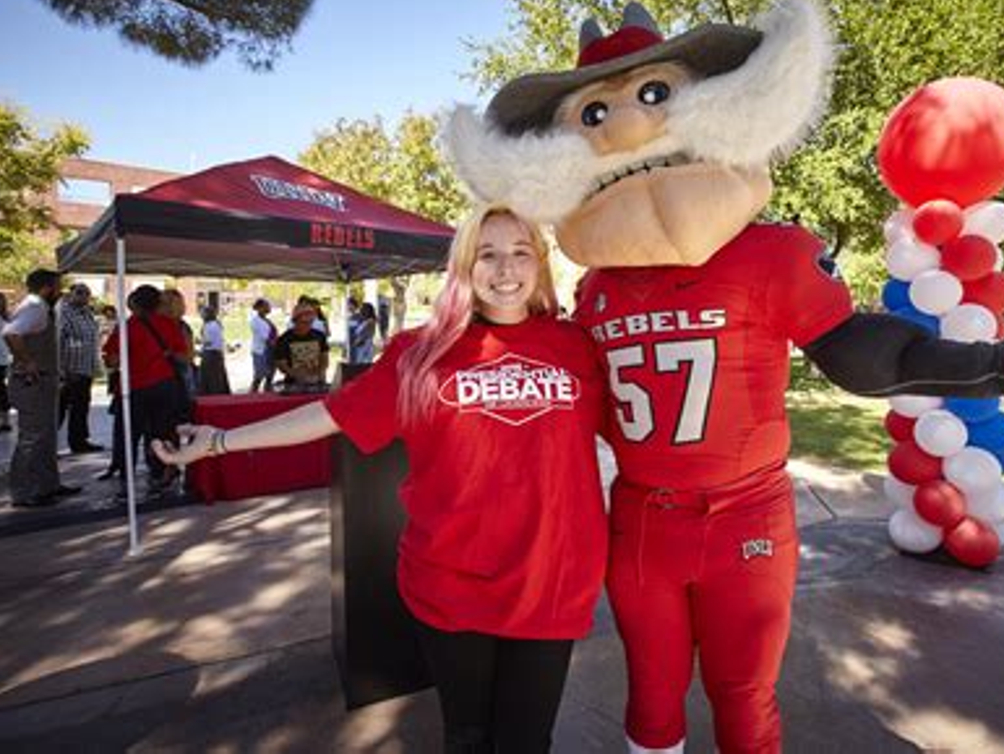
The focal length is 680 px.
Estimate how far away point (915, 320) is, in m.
3.747
